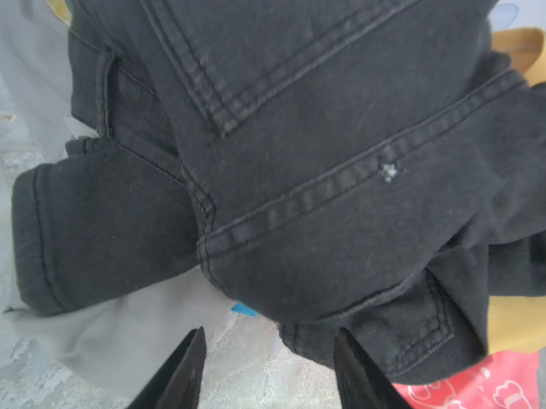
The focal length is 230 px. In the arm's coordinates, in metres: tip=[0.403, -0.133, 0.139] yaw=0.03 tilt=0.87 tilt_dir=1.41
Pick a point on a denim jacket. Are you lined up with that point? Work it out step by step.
Denim jacket: pixel (301, 139)
Where the gripper would land if it went straight down: (236, 323)
Offset right in the image ≈ 0.007 m
Offset up in the image ≈ 0.070 m
Image right, in the arm's axes = (cos(yaw), sin(yaw)) = (cos(0.03), sin(0.03)) = (1.000, 0.030)
Image up, in the arm's axes = (-sin(yaw), cos(yaw)) = (-0.030, 1.000)
Move = offset right × image right + offset up × image up = 0.007 × (1.000, 0.030) + 0.070 × (-0.030, 1.000) = (0.005, 0.070) m
Target = tip + move = (0.403, -0.133) + (0.005, 0.070) = (0.408, -0.063) m
Distance to move = √(0.005² + 0.070²) = 0.070 m
Lined up (within 0.02 m)? 0.070 ≥ 0.02, so no
